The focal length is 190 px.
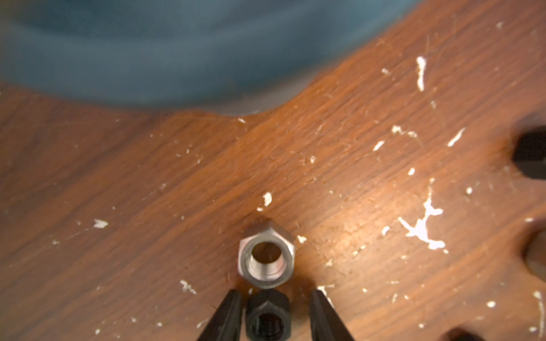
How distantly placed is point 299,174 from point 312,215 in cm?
1.9

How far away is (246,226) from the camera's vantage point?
0.091 meters

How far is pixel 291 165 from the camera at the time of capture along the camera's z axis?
3.43 inches

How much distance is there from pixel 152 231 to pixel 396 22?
0.137 meters

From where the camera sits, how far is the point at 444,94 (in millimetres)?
84

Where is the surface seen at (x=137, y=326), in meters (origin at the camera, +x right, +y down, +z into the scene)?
(-0.069, 0.067, 0.097)

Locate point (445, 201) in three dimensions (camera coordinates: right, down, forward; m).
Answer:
(0.082, 0.007, 0.091)

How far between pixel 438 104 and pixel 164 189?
0.128 m

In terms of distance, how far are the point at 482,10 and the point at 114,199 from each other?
0.176 metres

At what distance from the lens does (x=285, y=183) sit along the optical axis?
0.088 metres

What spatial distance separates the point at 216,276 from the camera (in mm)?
94

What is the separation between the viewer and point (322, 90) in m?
0.083

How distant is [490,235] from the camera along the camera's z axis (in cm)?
9.4

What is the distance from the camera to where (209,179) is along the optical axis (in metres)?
0.087

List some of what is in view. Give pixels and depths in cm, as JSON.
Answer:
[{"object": "silver nut", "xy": [266, 259], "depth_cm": 9.3}, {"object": "black nut", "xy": [267, 316], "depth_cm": 9.3}]
